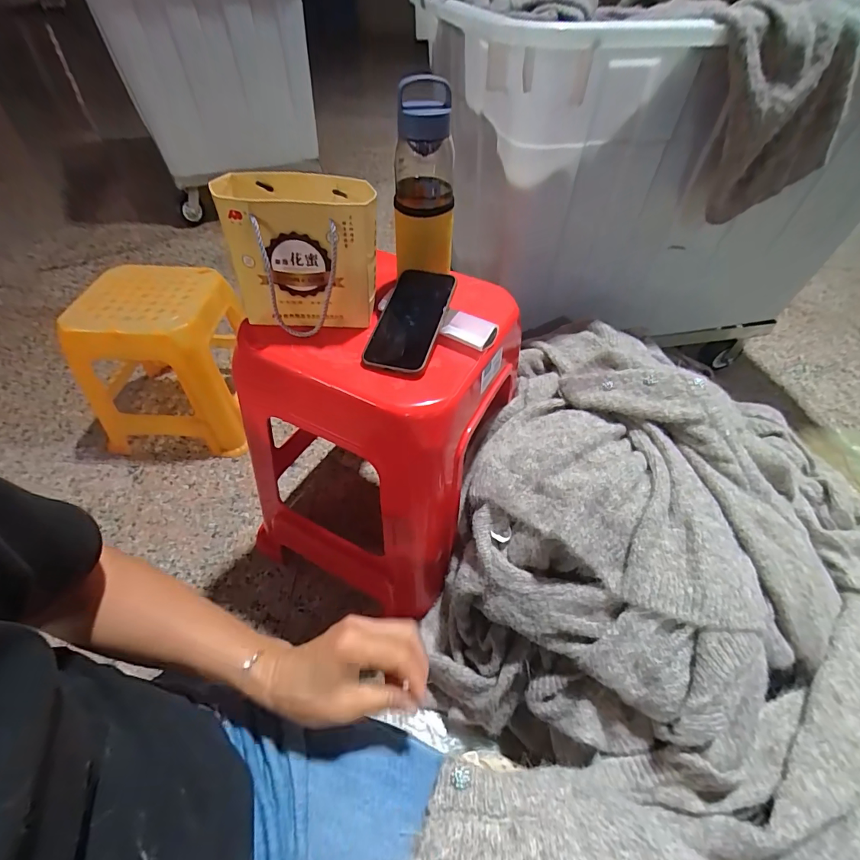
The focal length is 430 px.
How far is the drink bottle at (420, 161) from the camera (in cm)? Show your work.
Endpoints: (424, 73), (423, 271)
Real size: about 25.3 cm
Apparent size = sqrt((424 - 423)^2 + (271 - 73)^2) = 198 px
Depth = focal length * real size / apparent size = 430 * 25.3 / 198 = 54.9 cm
